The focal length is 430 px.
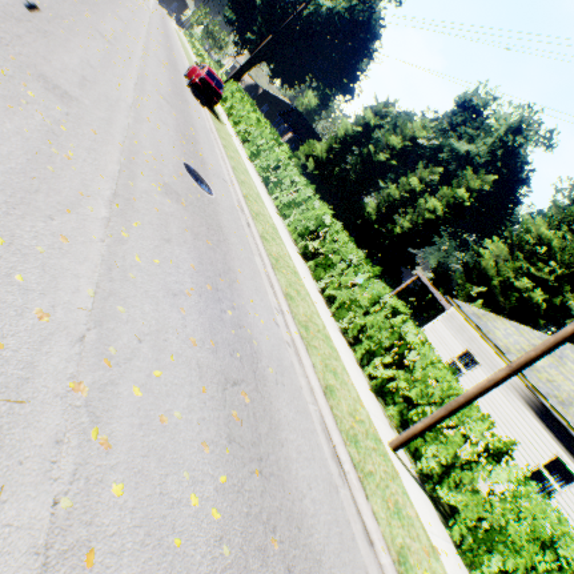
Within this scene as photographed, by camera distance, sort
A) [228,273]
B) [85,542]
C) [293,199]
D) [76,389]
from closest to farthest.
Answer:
[85,542] → [76,389] → [228,273] → [293,199]

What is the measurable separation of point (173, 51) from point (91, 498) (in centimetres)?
3620

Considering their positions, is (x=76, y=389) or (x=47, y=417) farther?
(x=76, y=389)

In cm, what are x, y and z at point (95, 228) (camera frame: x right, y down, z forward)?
(-227, -70, 478)

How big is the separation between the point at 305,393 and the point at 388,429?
3.27 meters

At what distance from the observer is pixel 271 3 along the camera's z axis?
45.2 meters

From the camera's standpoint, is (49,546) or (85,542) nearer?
(49,546)

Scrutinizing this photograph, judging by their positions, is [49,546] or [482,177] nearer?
[49,546]

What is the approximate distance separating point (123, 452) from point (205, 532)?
905mm

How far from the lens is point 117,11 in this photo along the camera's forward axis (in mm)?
19515

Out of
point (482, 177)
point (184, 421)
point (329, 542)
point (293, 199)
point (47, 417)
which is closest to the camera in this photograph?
point (47, 417)

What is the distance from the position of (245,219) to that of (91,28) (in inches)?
298

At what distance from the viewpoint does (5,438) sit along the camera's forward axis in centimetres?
250

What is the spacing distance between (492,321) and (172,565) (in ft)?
66.3

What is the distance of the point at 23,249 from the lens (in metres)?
3.54

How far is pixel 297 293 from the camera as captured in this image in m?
10.9

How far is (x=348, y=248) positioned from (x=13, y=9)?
11.0m

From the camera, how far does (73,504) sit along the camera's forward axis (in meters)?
2.65

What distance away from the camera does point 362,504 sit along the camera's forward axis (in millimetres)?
6113

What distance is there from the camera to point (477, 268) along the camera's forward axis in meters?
48.6

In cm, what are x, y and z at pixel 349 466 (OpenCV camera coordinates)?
(84, 248, 649)

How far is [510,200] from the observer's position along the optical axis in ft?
205

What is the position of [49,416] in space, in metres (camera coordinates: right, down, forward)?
(-1.59, 0.85, 2.84)
